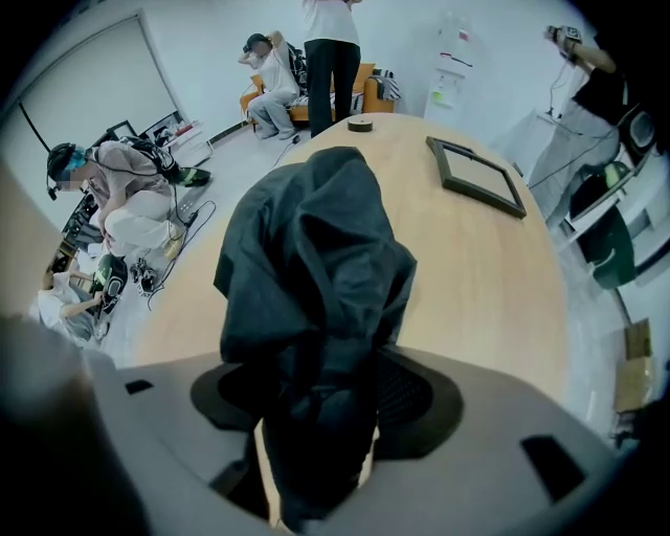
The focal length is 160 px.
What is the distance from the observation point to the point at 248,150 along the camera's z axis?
135.2cm

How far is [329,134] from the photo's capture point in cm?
27.9

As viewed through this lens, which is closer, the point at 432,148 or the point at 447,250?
the point at 447,250

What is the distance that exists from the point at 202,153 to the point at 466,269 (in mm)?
2520

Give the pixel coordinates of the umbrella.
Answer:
(314,261)

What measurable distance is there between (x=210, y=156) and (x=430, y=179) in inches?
96.18

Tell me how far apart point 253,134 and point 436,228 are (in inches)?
100.58

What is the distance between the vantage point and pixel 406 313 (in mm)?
112

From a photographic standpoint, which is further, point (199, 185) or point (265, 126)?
point (265, 126)

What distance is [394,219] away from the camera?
154 mm

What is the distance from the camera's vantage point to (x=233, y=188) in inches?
39.55

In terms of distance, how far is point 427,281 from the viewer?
121 mm

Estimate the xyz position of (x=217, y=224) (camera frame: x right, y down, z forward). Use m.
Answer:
(-0.143, -0.058, 0.180)

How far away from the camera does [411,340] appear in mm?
103

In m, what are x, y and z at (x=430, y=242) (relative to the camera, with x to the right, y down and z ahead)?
(0.102, -0.026, 0.137)

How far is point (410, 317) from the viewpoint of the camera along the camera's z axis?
11.1cm

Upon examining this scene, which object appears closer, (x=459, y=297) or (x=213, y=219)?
(x=459, y=297)

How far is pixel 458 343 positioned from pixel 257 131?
2673 millimetres
